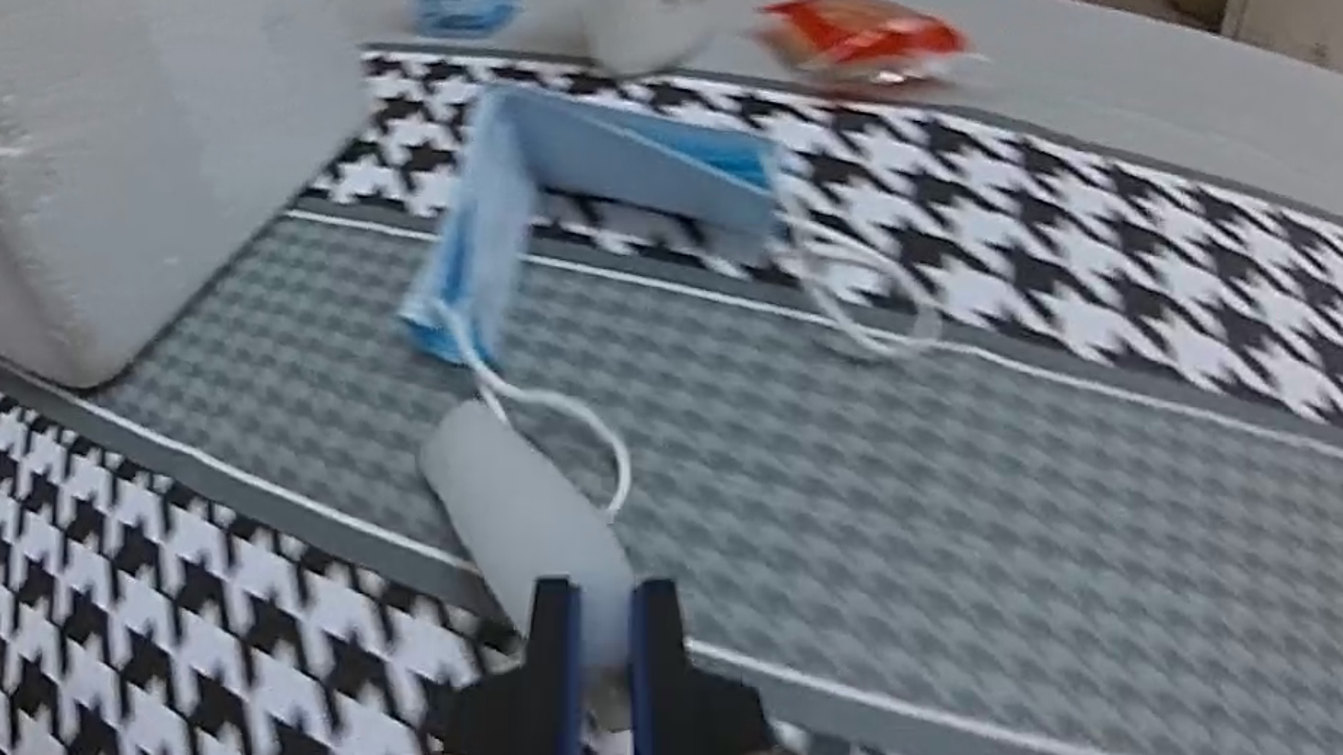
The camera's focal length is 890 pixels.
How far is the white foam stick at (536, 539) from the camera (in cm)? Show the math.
Actual size ≈ 2.4 cm
Opposite edges: (489, 587), (582, 493)
Size in pixels = sqrt((582 - 489)^2 + (587 - 493)^2) = 132 px
Distance from the camera = focal length * actual size / size in pixels = 890 * 2.4 / 132 = 16.2 cm
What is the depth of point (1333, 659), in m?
0.145
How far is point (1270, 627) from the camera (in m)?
0.155
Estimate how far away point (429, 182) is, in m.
0.309
